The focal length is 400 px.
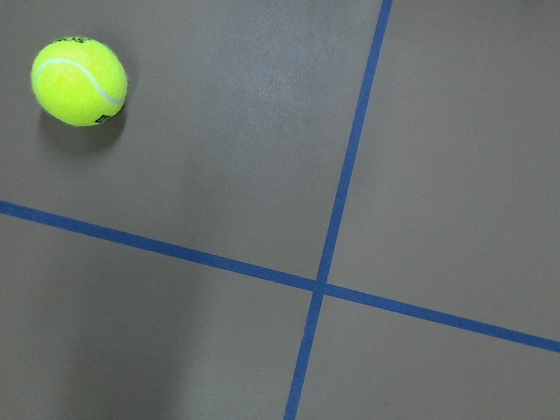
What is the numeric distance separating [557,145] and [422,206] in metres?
0.166

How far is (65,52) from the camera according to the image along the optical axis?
291 millimetres

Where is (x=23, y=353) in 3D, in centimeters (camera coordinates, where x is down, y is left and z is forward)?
(11.6, 20.4, 31.9)

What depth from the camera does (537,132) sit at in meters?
0.412

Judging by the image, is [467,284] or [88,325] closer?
[88,325]

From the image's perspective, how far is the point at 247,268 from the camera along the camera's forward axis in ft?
1.158

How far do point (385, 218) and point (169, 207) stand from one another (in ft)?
0.644

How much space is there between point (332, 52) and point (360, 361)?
0.947ft

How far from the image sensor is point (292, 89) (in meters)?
0.379

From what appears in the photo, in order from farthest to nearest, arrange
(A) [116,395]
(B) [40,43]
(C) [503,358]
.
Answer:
(C) [503,358]
(B) [40,43]
(A) [116,395]

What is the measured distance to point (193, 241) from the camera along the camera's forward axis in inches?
13.74

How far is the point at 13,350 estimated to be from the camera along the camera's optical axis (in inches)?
12.54

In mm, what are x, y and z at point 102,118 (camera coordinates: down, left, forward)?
(-71, 141, 320)

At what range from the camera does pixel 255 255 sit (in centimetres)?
35.5

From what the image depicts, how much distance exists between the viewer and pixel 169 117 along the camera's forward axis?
35.8cm

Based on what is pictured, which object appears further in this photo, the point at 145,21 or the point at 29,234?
the point at 145,21

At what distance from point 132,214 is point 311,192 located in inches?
6.23

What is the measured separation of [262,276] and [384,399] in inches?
6.04

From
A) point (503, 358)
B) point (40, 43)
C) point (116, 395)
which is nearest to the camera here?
point (116, 395)

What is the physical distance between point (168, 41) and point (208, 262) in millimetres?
203

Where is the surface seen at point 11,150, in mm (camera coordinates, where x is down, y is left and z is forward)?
(-48, 225, 337)

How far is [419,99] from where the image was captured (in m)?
0.397

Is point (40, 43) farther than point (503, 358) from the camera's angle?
No
